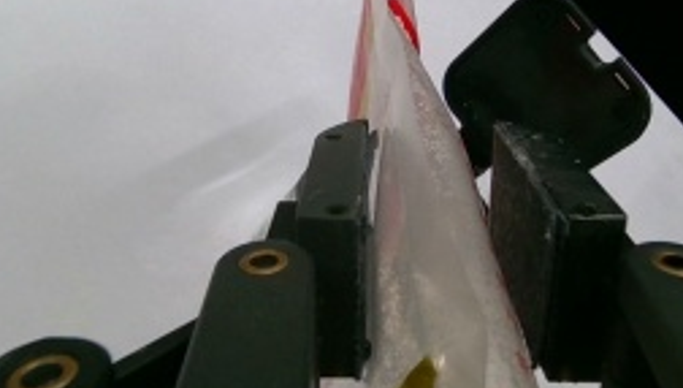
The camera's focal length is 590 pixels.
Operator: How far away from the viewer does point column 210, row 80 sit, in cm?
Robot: It's 33.1 cm away.
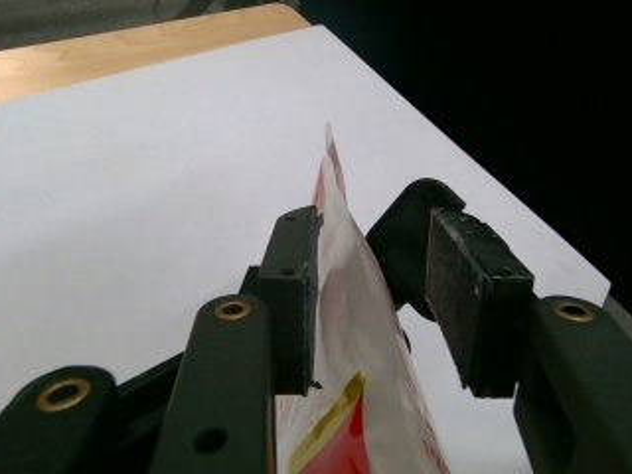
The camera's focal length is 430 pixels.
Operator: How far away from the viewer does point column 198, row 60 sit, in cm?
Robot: It's 45.8 cm away.
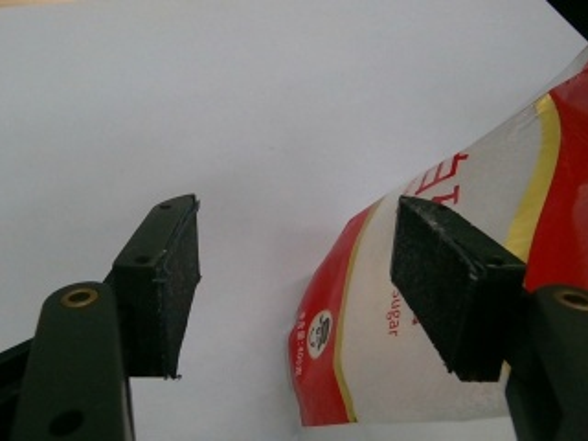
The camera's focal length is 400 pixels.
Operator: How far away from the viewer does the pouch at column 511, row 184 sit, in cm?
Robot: It's 12.7 cm away.
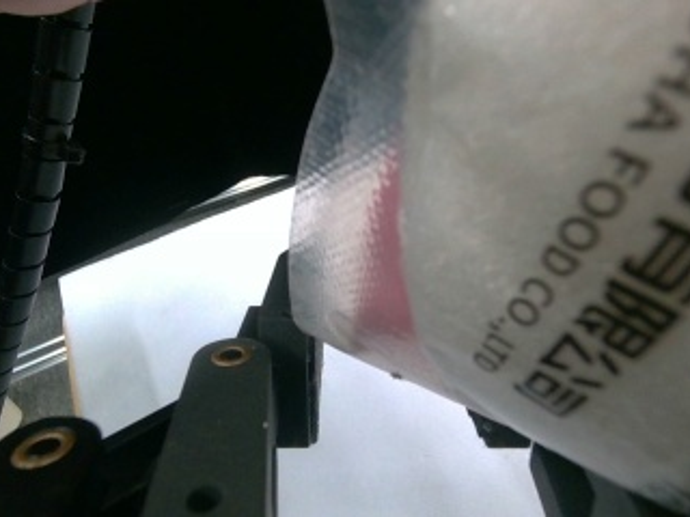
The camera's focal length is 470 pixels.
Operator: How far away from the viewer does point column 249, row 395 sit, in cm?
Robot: It's 6.9 cm away.
